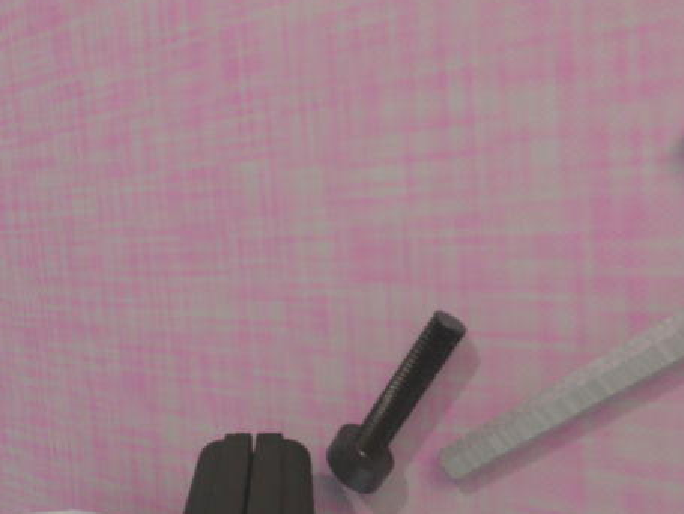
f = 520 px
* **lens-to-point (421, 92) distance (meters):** 0.120
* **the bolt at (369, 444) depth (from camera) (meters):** 0.124
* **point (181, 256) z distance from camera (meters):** 0.154
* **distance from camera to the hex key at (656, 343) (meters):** 0.103
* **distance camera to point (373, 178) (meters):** 0.127
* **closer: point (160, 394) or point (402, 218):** point (402, 218)
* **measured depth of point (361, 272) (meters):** 0.131
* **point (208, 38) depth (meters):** 0.140
